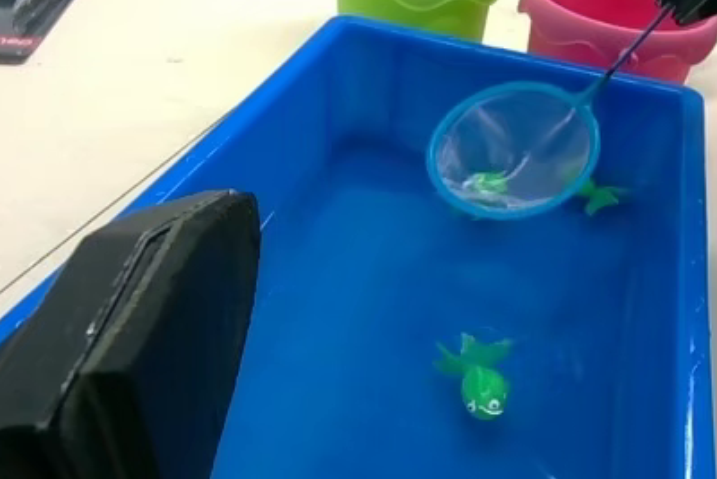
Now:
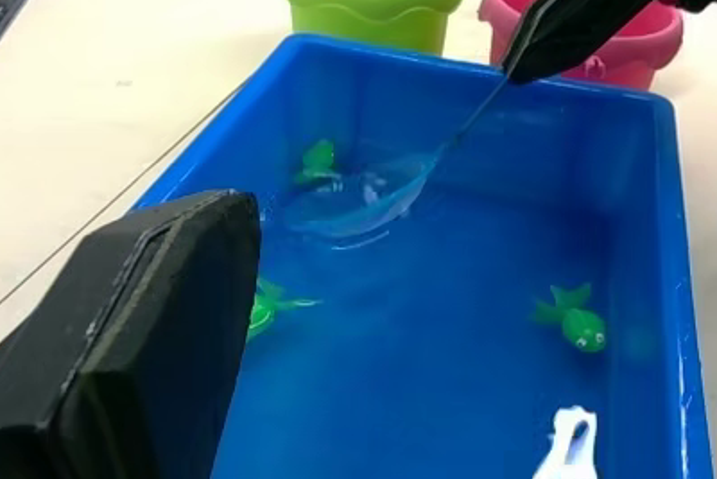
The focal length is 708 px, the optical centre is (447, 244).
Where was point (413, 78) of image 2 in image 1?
[450, 63]
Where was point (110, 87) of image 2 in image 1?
[161, 64]
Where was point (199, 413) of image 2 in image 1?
on the gripper
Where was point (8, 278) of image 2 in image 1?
[56, 234]
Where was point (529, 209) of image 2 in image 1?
hidden
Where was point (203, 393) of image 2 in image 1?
on the gripper
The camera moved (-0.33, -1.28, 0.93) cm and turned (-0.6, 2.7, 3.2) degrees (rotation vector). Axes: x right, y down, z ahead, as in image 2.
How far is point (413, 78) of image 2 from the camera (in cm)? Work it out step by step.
Match in image 1: (450, 63)
Lens distortion: small
Without the rotation = (450, 63) rotated by (0.6, -2.7, -3.2) degrees = (406, 56)
Disparity in y = 56 − 78 = -22 px
Pixels from centre = 56 − 244 = -188 px
Depth = (focal length × move down − pixels from centre × move ahead) / disparity = (708 × (-1.28) − (-188) × 0.93) / (-22) = (-906.24 − (-174.84)) / (-22) = -731.4 / (-22) = 33.2 cm
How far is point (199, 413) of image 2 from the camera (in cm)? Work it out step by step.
Match in image 1: it moves with the camera, so can't triangulate
Depth ≈ 7.4 cm
